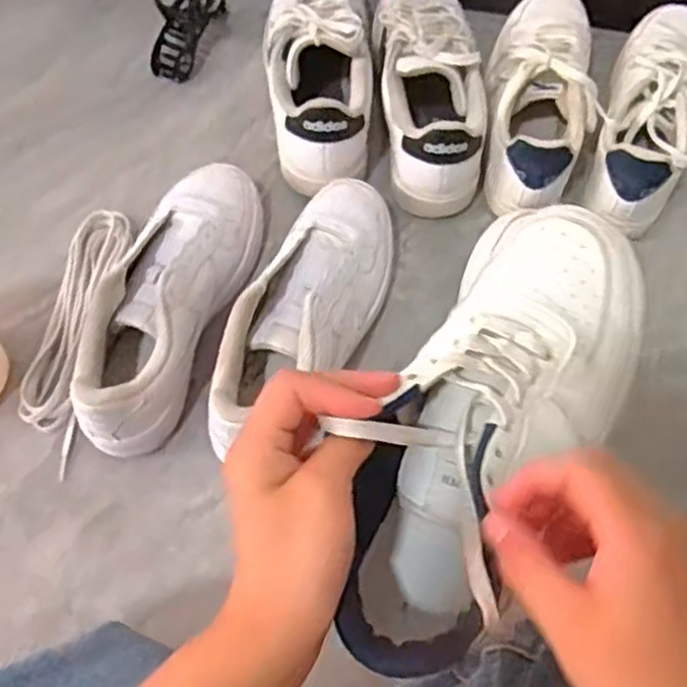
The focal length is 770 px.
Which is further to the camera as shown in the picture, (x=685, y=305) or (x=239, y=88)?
(x=239, y=88)

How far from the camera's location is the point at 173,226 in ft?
2.049

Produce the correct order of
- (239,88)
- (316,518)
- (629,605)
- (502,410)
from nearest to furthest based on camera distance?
(629,605), (316,518), (502,410), (239,88)

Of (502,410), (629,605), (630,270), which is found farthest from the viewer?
(630,270)

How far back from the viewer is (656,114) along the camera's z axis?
0.633 meters

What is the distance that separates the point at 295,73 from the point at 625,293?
1.289ft

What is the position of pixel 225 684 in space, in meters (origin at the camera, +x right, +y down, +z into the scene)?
(-0.045, 0.130, 0.296)

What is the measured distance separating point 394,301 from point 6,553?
1.164 feet

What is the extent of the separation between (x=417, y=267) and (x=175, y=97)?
30.1cm

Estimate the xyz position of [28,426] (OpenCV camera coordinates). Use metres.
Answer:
(-0.246, 0.065, 0.613)

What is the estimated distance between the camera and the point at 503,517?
1.040 feet

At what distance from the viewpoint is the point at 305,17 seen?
26.07 inches

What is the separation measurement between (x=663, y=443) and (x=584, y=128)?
27.1 cm

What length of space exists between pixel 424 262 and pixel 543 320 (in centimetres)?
30.7

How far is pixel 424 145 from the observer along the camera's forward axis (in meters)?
0.618

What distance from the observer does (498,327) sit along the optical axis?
37.2cm

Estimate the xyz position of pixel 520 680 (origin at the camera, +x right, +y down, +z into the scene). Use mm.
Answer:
(94, 178, 402)

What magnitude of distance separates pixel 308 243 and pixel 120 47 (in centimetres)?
34.4

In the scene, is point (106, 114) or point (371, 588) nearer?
point (371, 588)

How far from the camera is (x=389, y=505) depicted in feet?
1.307

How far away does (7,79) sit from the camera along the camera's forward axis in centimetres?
77.8

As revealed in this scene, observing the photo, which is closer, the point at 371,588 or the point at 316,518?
the point at 316,518

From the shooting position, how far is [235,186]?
0.642 meters
